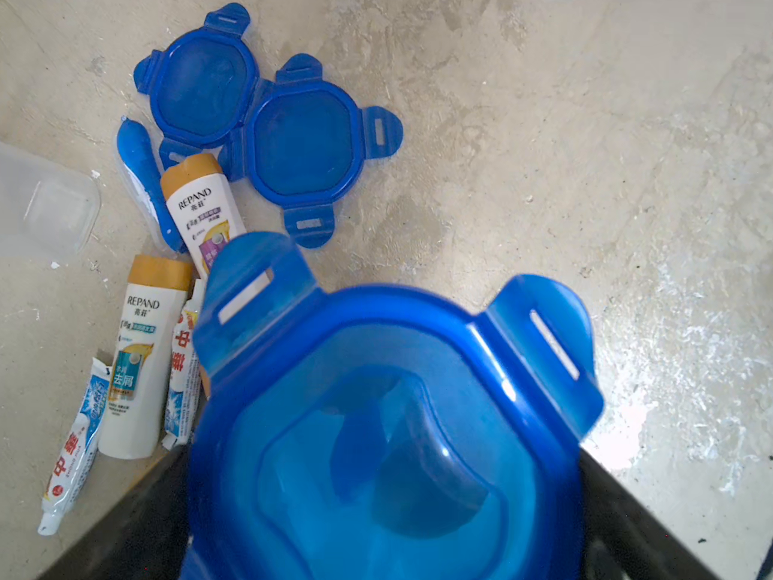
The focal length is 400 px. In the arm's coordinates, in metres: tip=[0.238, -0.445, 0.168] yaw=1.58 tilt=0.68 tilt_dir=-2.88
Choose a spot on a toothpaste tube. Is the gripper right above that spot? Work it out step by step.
Toothpaste tube: at (79, 450)
Going straight down, the gripper lands at: (378, 471)
Offset right in the image: about -0.229 m
Offset up in the image: about -0.045 m (measured parallel to the ground, though from here the point appears above the landing spot)
Image right, in the arm's axes = (cos(yaw), sin(yaw)) = (cos(1.58), sin(1.58)) = (-0.009, 1.000)
Image up, in the arm's axes = (-sin(yaw), cos(yaw)) = (-1.000, -0.009)
Move = offset right * image right + offset up * image up = -0.229 * (-0.009, 1.000) + (-0.045) * (-1.000, -0.009) = (0.047, -0.229) m
Goal = tip + move = (0.238, -0.445) + (0.047, -0.229) = (0.285, -0.674) m
Distance to move = sqrt(0.047^2 + (-0.229)^2) = 0.234 m
Lined up (within 0.02 m)? 0.234 >= 0.02, so no
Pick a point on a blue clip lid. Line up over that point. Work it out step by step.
Blue clip lid: at (195, 78)
Going straight down, the gripper lands at: (378, 471)
Offset right in the image: about -0.164 m
Offset up in the image: about 0.199 m
Image right, in the arm's axes = (cos(yaw), sin(yaw)) = (cos(1.58), sin(1.58)) = (-0.009, 1.000)
Image up, in the arm's axes = (-sin(yaw), cos(yaw)) = (-1.000, -0.009)
Move = offset right * image right + offset up * image up = -0.164 * (-0.009, 1.000) + 0.199 * (-1.000, -0.009) = (-0.198, -0.166) m
Goal = tip + move = (0.238, -0.445) + (-0.198, -0.166) = (0.040, -0.611) m
Distance to move = sqrt((-0.198)^2 + (-0.166)^2) = 0.258 m
Lined up already (within 0.02 m)? 0.258 >= 0.02, so no
